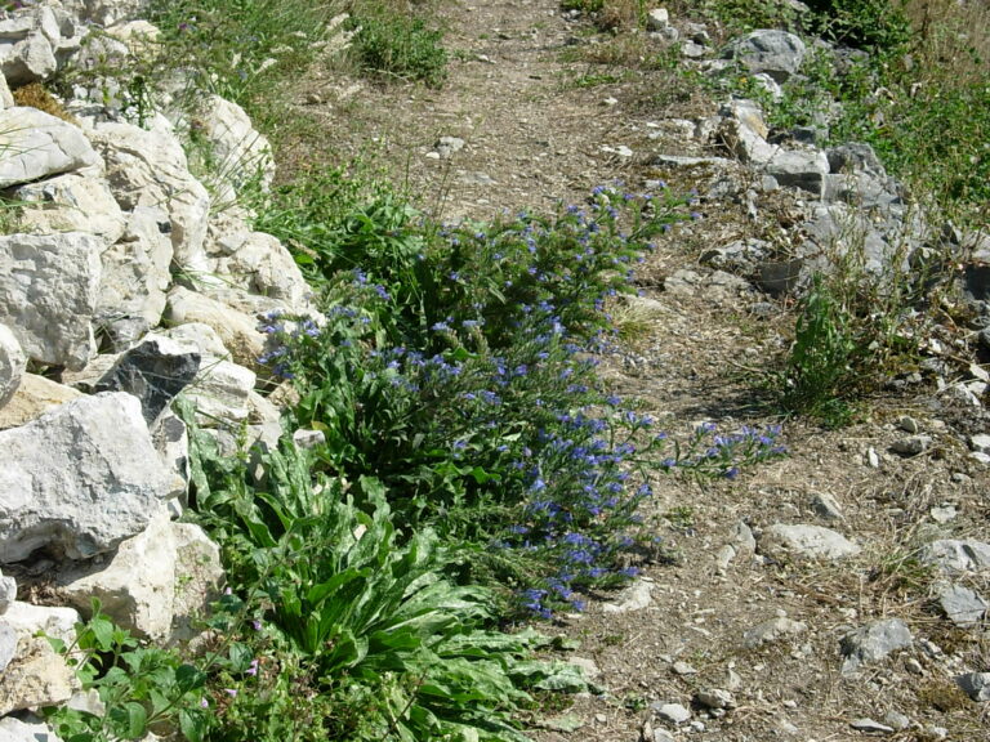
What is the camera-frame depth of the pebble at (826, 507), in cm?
305.8
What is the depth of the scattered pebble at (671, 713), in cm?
255.4
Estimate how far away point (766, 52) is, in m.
5.026
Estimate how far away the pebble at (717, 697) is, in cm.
258.5
